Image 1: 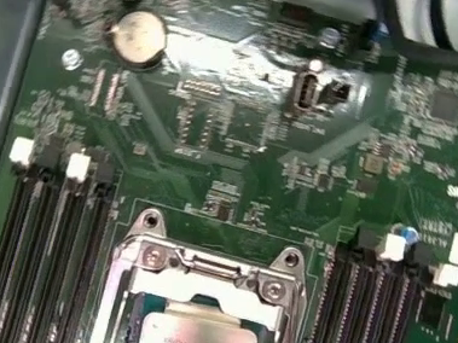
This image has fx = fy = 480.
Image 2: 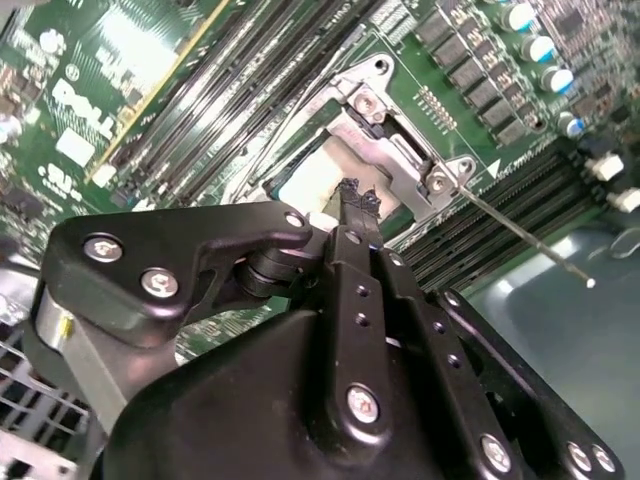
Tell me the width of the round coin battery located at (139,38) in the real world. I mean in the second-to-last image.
Roughly 2 cm
